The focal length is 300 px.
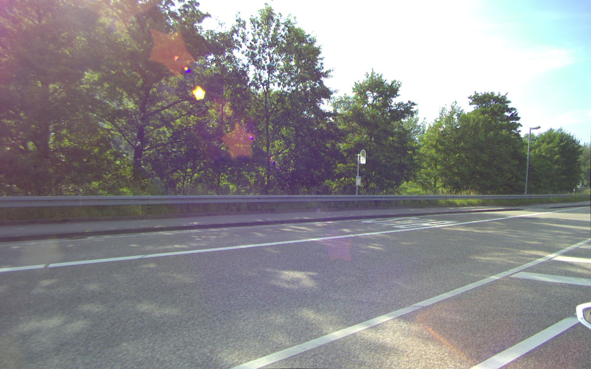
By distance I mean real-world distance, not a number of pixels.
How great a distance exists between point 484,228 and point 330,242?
7125 millimetres

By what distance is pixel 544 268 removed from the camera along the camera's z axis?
593 centimetres

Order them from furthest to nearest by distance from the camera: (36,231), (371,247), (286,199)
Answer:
(286,199) > (36,231) > (371,247)

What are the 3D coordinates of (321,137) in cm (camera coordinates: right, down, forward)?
(157, -307, 1983)

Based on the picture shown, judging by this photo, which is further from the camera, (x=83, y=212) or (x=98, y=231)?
(x=83, y=212)

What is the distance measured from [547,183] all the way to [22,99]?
56.1 m

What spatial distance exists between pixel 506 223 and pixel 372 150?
8966mm

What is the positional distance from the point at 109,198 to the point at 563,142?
64.0 m

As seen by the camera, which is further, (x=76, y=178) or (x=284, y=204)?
(x=284, y=204)

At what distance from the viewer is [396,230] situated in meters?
10.6

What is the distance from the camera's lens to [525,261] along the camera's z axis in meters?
6.39

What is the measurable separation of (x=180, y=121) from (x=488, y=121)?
32.0 m

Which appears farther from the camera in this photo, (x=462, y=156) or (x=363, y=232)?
(x=462, y=156)

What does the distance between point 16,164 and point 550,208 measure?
100 ft

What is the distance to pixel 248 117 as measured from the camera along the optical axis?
18.7 m

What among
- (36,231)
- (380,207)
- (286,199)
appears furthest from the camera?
(380,207)

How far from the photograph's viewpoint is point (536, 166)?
38.9 m

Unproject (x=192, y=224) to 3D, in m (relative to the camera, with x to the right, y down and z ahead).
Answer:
(-3.63, 1.23, 10.40)

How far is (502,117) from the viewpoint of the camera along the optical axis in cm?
3513

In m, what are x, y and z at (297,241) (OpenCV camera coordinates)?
(0.00, 1.43, 8.18)

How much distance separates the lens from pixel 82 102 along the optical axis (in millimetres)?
11978

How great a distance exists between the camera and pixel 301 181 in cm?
2081

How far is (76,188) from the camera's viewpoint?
12615mm
